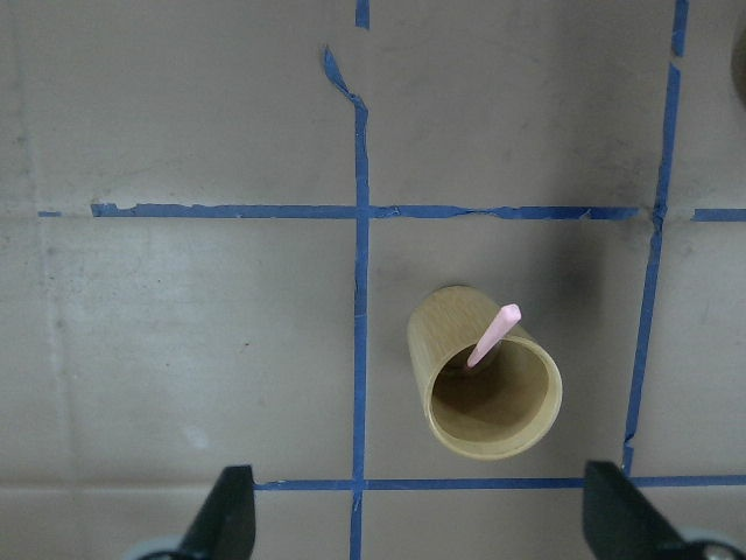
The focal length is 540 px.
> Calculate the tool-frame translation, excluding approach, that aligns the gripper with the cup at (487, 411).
You'd move 6.6 centimetres right and 5.4 centimetres down.
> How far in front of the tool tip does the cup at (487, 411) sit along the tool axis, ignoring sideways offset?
Close to 21.5 centimetres.
